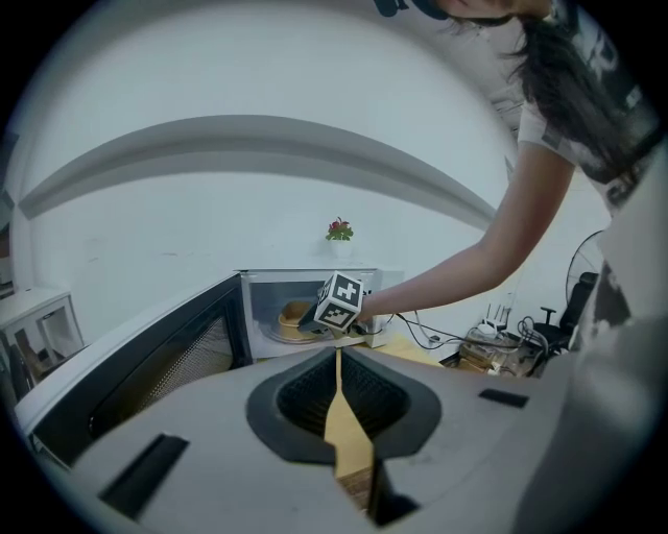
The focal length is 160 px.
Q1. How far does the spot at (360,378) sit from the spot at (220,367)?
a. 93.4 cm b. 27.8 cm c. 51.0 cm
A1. b

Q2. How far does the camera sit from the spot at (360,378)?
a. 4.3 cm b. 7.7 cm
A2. b

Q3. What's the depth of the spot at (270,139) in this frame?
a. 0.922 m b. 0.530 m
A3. b

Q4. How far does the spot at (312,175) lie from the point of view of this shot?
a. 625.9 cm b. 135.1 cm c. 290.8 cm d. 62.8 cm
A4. d

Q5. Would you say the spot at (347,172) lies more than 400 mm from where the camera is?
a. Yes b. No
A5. a

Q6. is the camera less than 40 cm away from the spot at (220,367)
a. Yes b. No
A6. a

